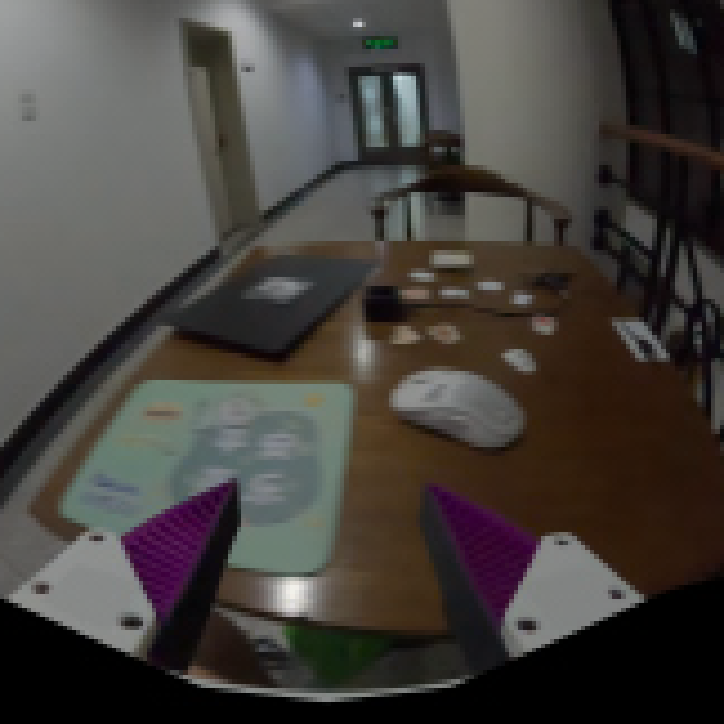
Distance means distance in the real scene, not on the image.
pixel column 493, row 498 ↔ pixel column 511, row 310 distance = 30.9 centimeters
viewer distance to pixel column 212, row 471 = 31.3 centimeters
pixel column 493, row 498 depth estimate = 27.8 centimeters
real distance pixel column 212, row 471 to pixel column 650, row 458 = 40.3 centimeters
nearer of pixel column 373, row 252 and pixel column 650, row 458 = pixel column 650, row 458
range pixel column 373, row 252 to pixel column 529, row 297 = 30.8 centimeters
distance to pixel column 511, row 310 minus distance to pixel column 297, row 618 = 30.1 centimeters
